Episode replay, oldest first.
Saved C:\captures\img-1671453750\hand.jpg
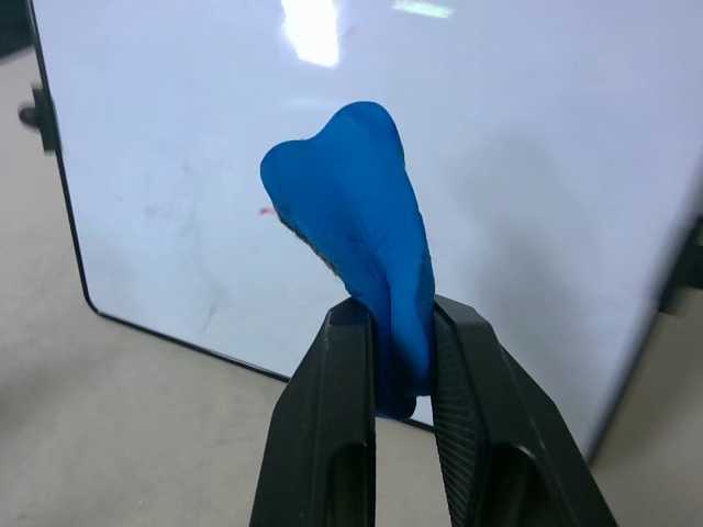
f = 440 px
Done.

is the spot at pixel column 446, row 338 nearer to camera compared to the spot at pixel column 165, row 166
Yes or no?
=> yes
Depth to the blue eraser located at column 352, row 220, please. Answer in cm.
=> 9.5 centimeters
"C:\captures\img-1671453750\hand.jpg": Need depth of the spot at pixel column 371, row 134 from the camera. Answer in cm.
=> 9.8 centimeters
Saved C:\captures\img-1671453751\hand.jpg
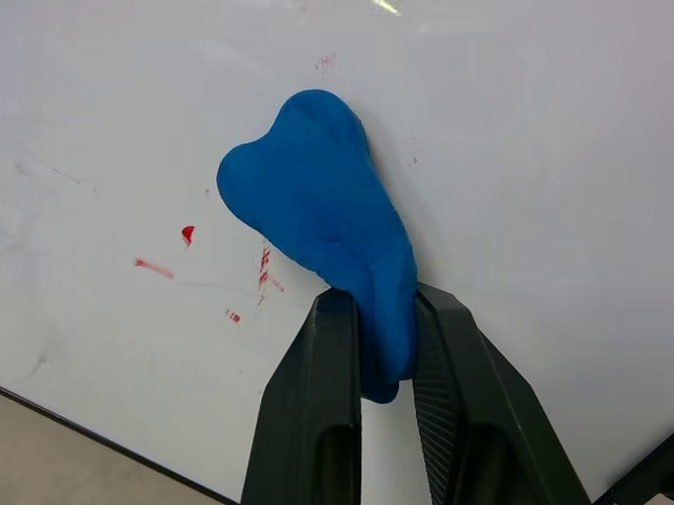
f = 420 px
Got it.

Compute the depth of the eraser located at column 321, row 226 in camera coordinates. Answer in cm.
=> 9.4 centimeters
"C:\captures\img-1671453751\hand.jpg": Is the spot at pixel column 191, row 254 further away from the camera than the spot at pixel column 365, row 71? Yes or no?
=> yes
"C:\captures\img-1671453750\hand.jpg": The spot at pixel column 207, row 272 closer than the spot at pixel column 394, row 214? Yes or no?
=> no
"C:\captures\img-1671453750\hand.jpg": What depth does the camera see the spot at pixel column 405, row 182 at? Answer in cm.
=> 9.6 centimeters
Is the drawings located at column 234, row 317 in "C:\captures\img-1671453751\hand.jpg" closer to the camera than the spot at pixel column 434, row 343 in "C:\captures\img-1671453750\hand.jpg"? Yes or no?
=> no
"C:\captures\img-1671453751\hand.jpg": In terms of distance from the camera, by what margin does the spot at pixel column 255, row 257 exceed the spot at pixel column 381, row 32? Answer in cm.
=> 2.4 centimeters
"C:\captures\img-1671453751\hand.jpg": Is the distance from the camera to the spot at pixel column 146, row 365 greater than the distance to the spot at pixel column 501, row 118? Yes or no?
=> yes
